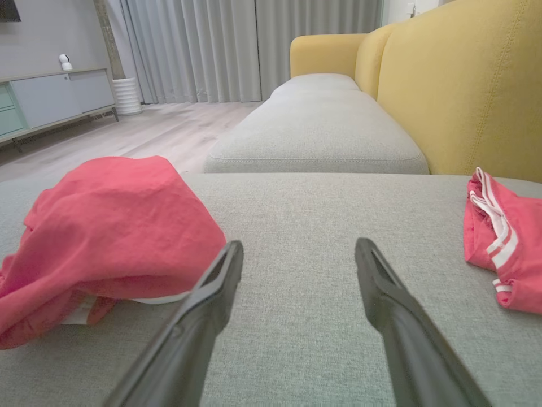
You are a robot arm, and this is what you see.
Q: How far from the camera would you say point (429,24) is? Give it in centimeters. Leave out the unit.
A: 79.5
Q: which is nearer, point (296,376) or the yellow backrest at (498,84)
A: point (296,376)
Q: What's the distance to point (393,126) from the camera position? Give it in centimeters. Leave out the unit.
A: 80.2
Q: From the camera's point of view, which is nearer: point (140,307) or point (397,294)?
A: point (397,294)
Q: Say how much deeper point (160,22) sits than point (280,257). Give it in centimeters. Leave out the unit.
A: 332.1
Q: How far from point (160,22) is the yellow backrest at (498,84)? Give it in centimeters. Leave out the unit.
A: 404.8
